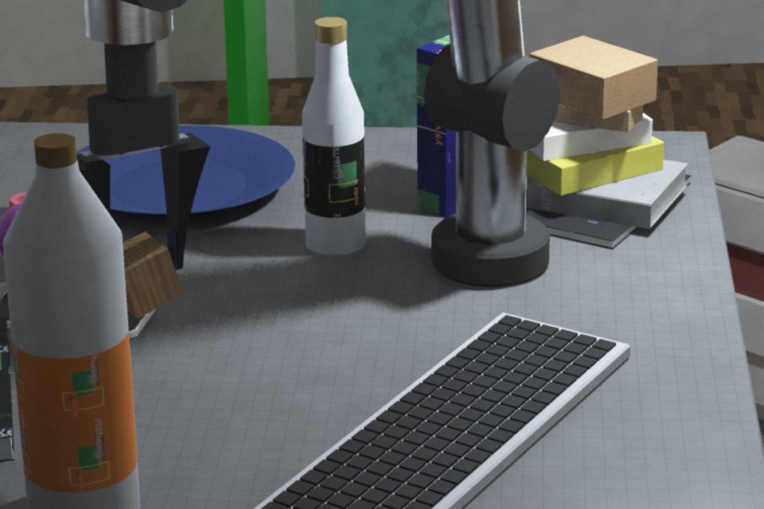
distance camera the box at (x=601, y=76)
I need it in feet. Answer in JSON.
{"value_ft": 7}
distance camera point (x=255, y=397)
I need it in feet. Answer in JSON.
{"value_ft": 6}
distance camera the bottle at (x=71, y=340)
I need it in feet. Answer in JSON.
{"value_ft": 5}
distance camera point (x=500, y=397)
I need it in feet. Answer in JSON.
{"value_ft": 6}
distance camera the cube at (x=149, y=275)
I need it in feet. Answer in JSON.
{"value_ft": 6}
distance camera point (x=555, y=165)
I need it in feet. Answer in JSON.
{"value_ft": 7}
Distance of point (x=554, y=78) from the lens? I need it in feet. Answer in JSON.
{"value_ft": 7}
